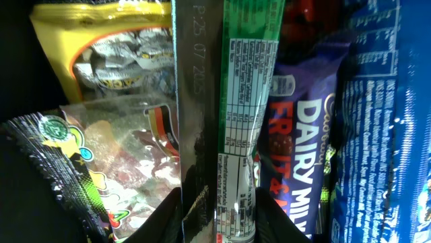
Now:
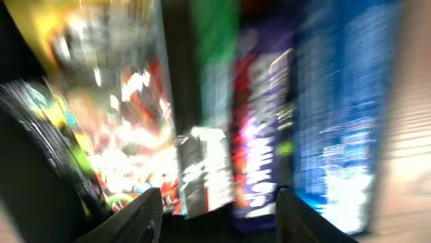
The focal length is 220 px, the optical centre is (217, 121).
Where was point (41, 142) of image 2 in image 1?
[52, 174]
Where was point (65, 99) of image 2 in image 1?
[83, 134]
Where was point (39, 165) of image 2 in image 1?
[46, 199]
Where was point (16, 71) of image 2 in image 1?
[36, 96]
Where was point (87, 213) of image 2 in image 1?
out of view
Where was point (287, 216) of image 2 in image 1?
on the gripper
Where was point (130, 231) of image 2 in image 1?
on the gripper
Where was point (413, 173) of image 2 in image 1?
out of view
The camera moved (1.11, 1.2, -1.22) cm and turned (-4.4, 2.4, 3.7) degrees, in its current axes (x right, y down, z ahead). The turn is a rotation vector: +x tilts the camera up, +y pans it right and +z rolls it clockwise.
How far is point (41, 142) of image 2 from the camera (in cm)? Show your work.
In image 1: (52, 174)
Lens distortion: small
With the camera's turn undone = (52, 174) rotated by (4.4, -2.4, -3.7) degrees = (44, 169)
Shift in y = 169 - 142 = 27 px
Pixels from centre = 169 - 121 = 48 px
Depth = (focal length * move down - pixels from centre * move ahead) / shift = (220 * 1.2 - 48 * (-1.22)) / 27 = (264 - (-58.56)) / 27 = 322.56 / 27 = 11.9 cm
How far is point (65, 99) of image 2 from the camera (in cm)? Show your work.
In image 1: (83, 134)
Lens distortion: small
With the camera's turn undone = (83, 134) rotated by (4.4, -2.4, -3.7) degrees = (71, 126)
Shift in y = 126 - 99 = 27 px
Pixels from centre = 126 - 121 = 5 px
Depth = (focal length * move down - pixels from centre * move ahead) / shift = (220 * 1.2 - 5 * (-1.22)) / 27 = (264 - (-6.1)) / 27 = 270.1 / 27 = 10.0 cm
